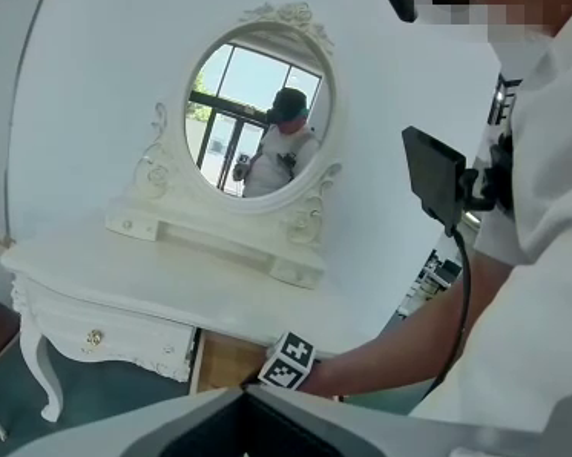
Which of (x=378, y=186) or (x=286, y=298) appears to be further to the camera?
(x=378, y=186)

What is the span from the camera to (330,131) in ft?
2.555

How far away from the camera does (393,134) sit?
0.827m

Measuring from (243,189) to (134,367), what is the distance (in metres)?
1.016

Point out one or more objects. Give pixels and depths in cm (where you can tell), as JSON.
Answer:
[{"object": "oval mirror", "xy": [261, 105]}, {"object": "dressing table", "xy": [124, 279], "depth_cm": 42.7}]

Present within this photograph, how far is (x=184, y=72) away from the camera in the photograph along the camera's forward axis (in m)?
0.635

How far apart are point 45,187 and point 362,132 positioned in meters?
1.209

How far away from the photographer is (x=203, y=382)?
401 mm

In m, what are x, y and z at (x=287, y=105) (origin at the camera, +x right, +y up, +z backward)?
(0.016, 0.414, -0.767)

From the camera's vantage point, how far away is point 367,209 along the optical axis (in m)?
0.880

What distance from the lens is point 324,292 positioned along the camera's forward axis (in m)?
0.821

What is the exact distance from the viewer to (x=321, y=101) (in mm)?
779

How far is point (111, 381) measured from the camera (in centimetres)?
71.7

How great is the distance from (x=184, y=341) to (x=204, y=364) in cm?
9.5

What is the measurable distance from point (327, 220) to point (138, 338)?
70.5 centimetres

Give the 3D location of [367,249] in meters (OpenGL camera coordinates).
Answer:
(0.323, -0.075, -0.924)

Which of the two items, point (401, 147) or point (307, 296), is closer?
point (307, 296)

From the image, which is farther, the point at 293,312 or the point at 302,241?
the point at 302,241
